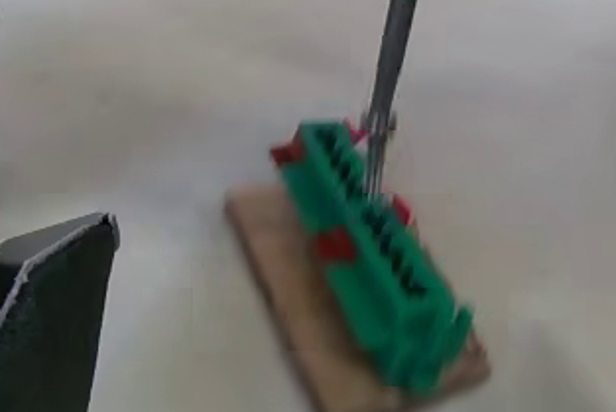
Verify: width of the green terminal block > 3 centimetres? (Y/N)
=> N
